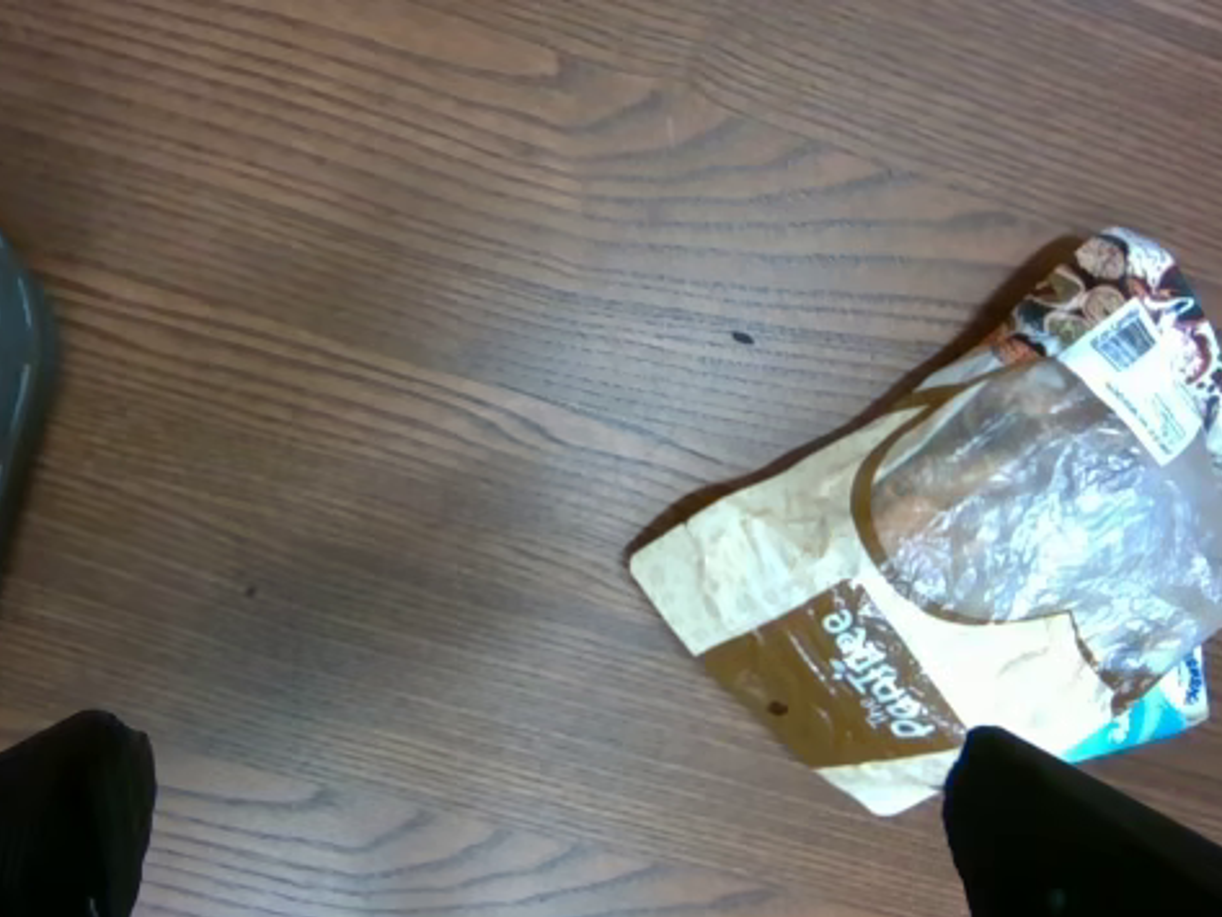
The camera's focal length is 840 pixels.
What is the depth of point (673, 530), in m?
0.309
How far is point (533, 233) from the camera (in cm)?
30.6
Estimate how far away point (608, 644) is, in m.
0.320
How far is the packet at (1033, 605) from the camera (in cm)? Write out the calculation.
True span ≈ 14.8 cm
Endpoints: (896, 407), (1128, 742)
Span in the image = √((1128 - 896)² + (742 - 407)²) = 407 px
Depth = focal length · true span / span in the image = 840 · 14.8 / 407 = 30.5 cm
